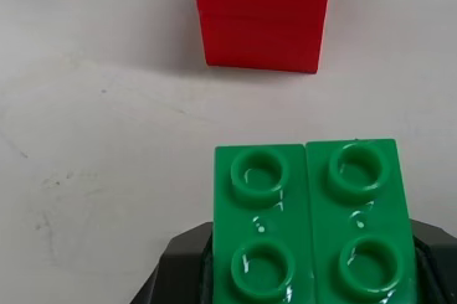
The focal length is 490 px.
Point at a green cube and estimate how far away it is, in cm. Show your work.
Position in the image: (265, 302)
Opposite edges: (212, 250), (310, 247)
Apparent size = √((310 − 212)² + (250 − 247)²) = 98 px
Real size ≈ 1.6 cm
Distance from the camera = focal length × real size ÷ apparent size = 490 × 1.6 ÷ 98 = 8.0 cm
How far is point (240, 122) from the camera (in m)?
0.13
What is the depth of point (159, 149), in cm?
12.6
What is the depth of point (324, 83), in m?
0.13
